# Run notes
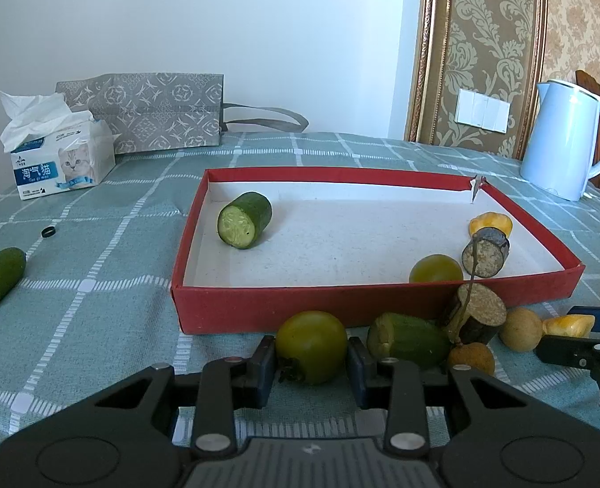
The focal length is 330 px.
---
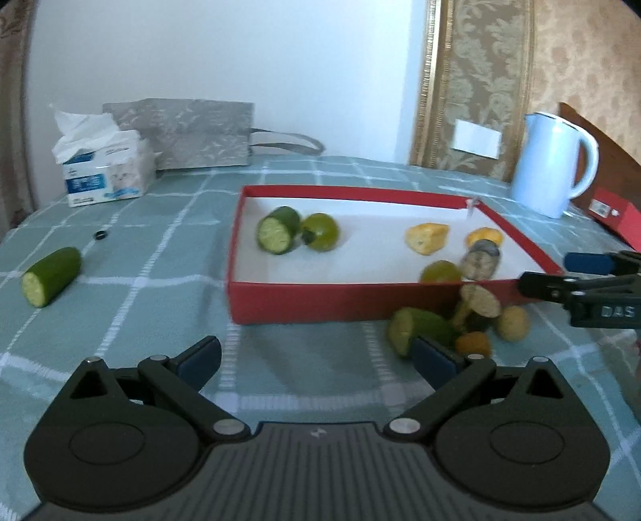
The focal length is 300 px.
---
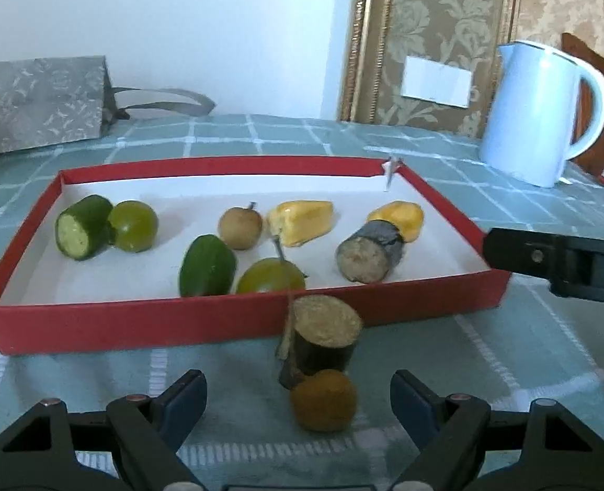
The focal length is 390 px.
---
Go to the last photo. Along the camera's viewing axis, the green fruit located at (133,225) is 0.235 meters out.
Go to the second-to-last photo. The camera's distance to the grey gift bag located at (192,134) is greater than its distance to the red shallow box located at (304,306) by 0.266 meters.
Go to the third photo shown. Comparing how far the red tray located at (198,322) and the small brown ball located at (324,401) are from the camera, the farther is the red tray.
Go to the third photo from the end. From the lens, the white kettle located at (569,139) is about 0.460 meters away.
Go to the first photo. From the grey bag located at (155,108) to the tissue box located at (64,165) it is 0.177 meters.
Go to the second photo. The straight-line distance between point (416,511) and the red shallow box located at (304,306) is 0.154 meters.
